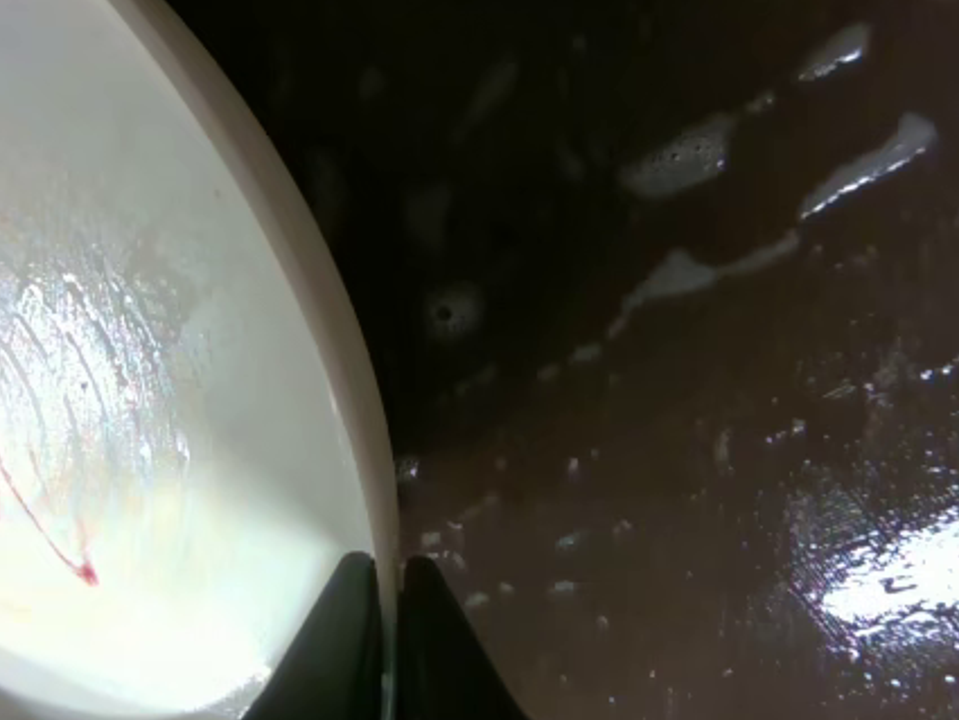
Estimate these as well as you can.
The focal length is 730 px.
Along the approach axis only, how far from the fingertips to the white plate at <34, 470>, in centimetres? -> 3.5 cm.
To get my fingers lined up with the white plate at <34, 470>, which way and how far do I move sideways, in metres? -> Left 0.062 m.
